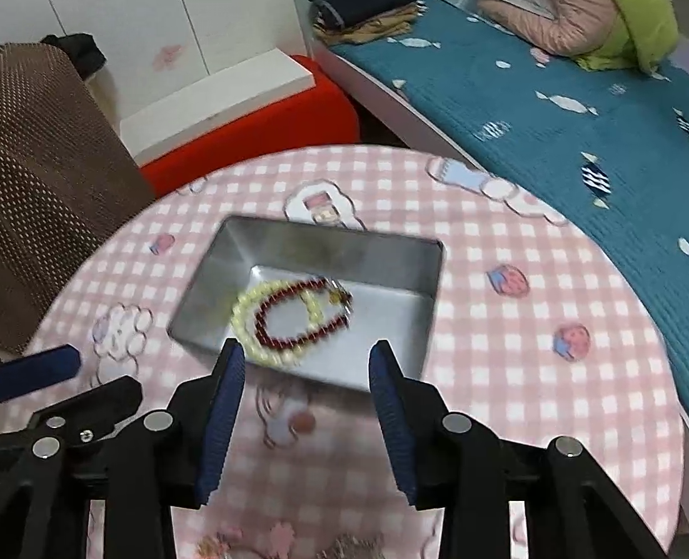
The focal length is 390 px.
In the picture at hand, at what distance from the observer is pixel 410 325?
0.859 ft

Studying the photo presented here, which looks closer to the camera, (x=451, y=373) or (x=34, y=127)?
(x=451, y=373)

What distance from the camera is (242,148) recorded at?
107.1 cm

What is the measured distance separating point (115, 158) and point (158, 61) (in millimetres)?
484

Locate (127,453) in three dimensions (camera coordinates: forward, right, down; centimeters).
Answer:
(6.5, -4.4, 3.7)

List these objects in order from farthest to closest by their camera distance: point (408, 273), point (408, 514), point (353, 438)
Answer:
point (408, 273), point (353, 438), point (408, 514)

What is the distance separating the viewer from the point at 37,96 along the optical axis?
20.15 inches

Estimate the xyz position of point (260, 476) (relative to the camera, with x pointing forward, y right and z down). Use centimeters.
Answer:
(22.0, -5.0, 12.7)

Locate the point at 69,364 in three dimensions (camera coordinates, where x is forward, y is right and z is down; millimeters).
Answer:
(155, -137, 46)

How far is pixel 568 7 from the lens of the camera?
77.6 cm

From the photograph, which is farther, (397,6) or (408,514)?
(397,6)

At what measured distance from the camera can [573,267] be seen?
0.267 metres

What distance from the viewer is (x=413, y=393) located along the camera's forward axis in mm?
98

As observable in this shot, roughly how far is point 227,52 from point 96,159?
2.246ft

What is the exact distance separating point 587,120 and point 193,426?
102.8 cm

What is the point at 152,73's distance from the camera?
3.465ft

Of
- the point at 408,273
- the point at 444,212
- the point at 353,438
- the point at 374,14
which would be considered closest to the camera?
the point at 353,438

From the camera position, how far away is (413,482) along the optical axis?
0.239 ft

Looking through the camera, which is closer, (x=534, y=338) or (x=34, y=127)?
(x=534, y=338)

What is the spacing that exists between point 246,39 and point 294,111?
0.396 meters

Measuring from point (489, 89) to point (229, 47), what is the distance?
34.71 inches

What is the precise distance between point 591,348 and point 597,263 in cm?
7.4

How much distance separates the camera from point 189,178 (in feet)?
3.447
